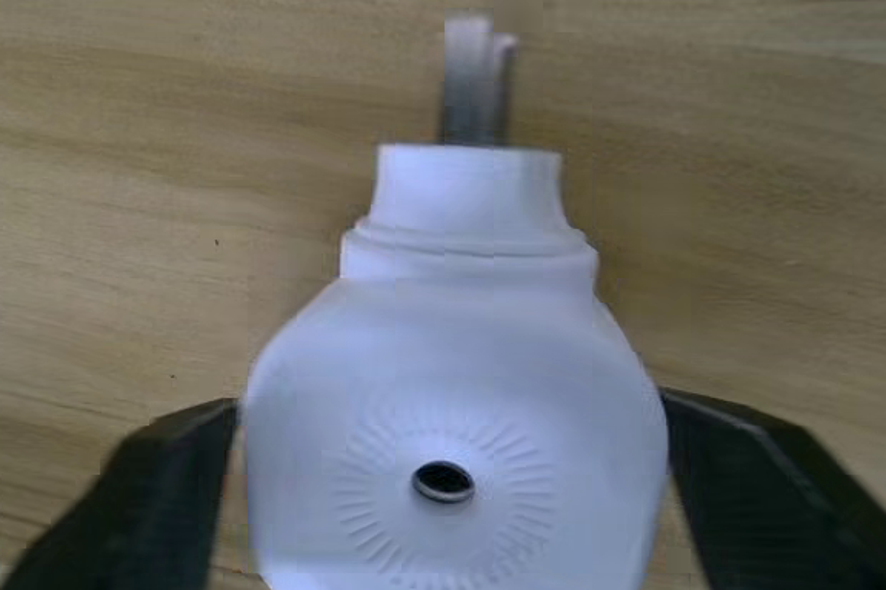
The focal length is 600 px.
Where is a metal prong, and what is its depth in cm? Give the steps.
Location: (482, 83)
Edges: (445, 78), (509, 81)
Span in the image = √((509 − 445)² + (81 − 78)²) = 64 px
Real span ≈ 1.1 cm
Distance = focal length × real span ÷ span in the image = 600 × 1.1 ÷ 64 = 10.3 cm
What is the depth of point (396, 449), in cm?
8.2
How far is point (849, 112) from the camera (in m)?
0.095
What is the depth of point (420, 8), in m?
0.098
